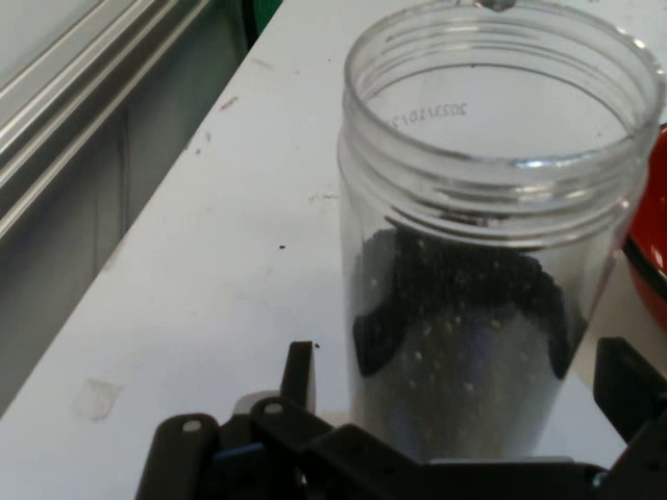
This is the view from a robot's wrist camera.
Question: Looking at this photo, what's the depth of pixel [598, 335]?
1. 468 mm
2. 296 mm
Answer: 2.

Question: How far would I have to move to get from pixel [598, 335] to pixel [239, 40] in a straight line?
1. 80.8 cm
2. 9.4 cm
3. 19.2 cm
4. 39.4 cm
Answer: 1.

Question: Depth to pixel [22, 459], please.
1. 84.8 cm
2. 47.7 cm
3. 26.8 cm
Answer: 3.

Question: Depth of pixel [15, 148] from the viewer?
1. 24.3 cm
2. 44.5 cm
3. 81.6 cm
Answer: 2.

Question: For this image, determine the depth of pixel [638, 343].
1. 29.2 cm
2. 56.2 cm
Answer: 1.

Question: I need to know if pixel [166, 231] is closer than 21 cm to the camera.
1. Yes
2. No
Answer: 2.

